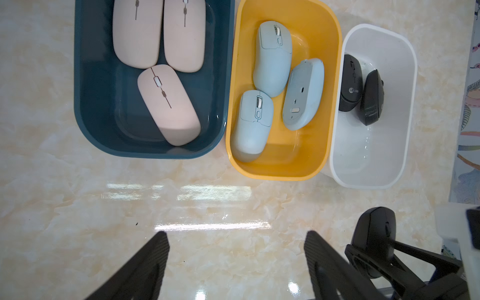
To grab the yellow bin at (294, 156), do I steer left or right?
right
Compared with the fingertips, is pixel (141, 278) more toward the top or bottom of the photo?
bottom
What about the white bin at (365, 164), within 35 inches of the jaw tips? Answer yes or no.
yes
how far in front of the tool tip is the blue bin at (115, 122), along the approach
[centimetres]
16.3 centimetres
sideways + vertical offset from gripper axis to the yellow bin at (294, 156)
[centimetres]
right 10.3 centimetres and down 6.7 centimetres
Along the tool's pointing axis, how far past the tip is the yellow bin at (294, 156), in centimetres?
20.6 centimetres
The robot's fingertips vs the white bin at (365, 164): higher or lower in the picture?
lower
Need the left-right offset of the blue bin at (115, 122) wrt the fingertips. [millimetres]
left 172 millimetres
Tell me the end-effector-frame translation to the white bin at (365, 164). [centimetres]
right 26.7 centimetres, down 10.1 centimetres and forward 23.6 centimetres
